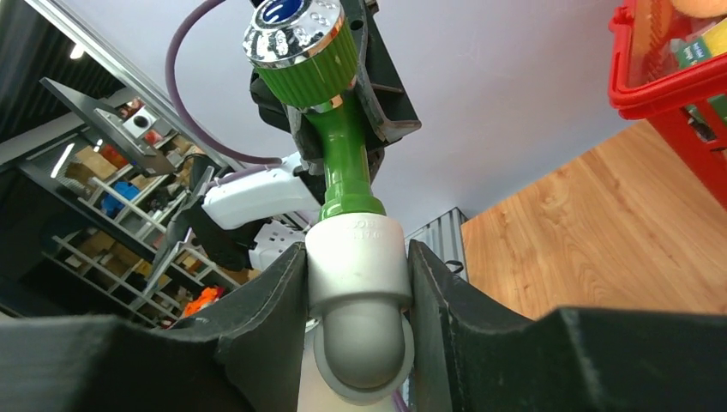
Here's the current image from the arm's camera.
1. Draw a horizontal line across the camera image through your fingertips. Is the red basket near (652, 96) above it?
Yes
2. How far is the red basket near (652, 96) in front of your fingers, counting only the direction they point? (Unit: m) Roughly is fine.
0.14 meters
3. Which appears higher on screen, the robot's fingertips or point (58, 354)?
The robot's fingertips
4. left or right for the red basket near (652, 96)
Right
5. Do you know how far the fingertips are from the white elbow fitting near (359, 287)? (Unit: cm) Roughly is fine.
3 centimeters
